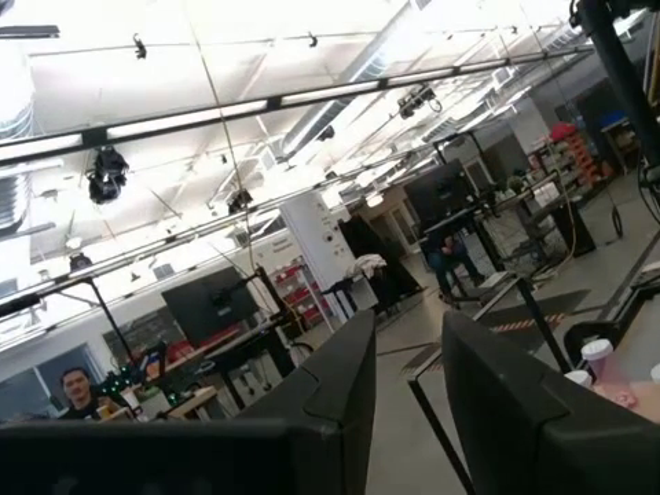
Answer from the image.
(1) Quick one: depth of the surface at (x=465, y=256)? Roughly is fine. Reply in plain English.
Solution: About 4.0 metres.
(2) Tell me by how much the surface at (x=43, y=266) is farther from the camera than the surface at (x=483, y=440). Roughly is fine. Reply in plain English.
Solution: Close to 4.3 metres.
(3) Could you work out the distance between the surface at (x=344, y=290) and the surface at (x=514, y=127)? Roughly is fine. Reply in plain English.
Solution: 2.7 metres
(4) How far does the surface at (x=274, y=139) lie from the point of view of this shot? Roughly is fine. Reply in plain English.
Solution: It's 4.7 metres away.
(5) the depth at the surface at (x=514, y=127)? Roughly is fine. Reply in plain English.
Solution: Estimated at 5.0 metres.
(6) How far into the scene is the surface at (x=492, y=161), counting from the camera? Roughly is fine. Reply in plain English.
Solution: It's about 4.9 metres away.
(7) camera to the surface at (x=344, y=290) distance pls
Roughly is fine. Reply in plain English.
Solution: Close to 5.0 metres.
